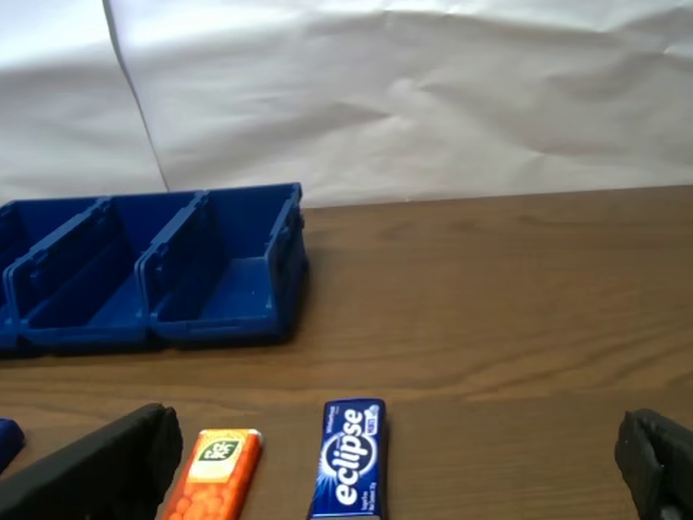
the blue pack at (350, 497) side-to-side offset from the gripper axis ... left 2.9 centimetres
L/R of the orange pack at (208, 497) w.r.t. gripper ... left
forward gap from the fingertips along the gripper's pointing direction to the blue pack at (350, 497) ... 8.1 centimetres
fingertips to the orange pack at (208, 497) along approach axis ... 8.7 centimetres
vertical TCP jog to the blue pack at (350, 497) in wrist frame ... down 14.5 centimetres
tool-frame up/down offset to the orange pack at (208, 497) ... down 15.5 centimetres
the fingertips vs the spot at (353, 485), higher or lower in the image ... higher
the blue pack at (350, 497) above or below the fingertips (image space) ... below
